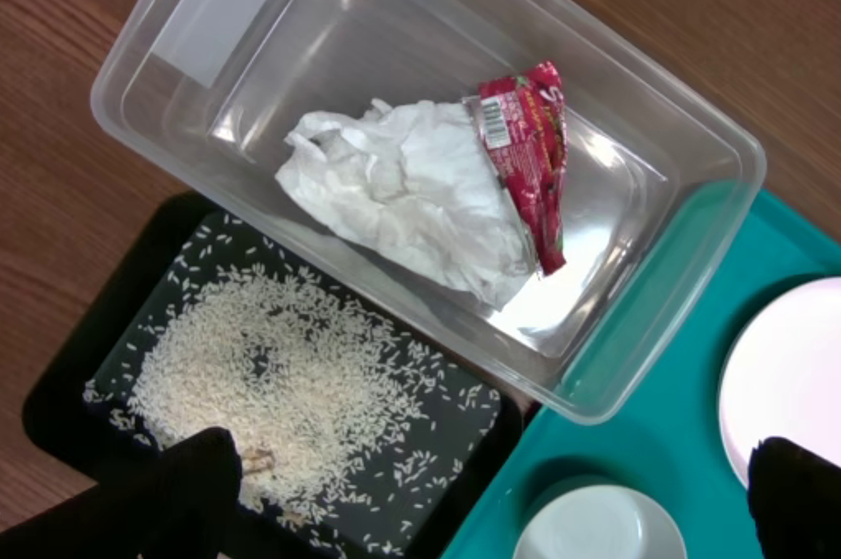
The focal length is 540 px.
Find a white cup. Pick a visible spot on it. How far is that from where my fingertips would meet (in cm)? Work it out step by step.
Where the fingertips would meet: at (493, 459), depth ≈ 9.5 cm
White cup: at (603, 525), depth ≈ 39.6 cm
Ahead = object depth - fingertip depth = 39.6 - 9.5 = 30.1 cm
Right of the fingertips ≈ 7.9 cm
Down from the fingertips ≈ 15.6 cm
Distance = sqrt(ahead^2 + right^2 + down^2) = sqrt(30.1^2 + 7.9^2 + 15.6^2) = 34.8 cm
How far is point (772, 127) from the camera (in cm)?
40.3
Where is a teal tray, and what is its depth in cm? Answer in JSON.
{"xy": [654, 449], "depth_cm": 40.2}
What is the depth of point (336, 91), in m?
0.368
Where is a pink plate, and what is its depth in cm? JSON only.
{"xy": [836, 377], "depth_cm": 41.0}
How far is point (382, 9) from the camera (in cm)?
36.7
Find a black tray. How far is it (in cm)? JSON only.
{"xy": [73, 433], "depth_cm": 35.6}
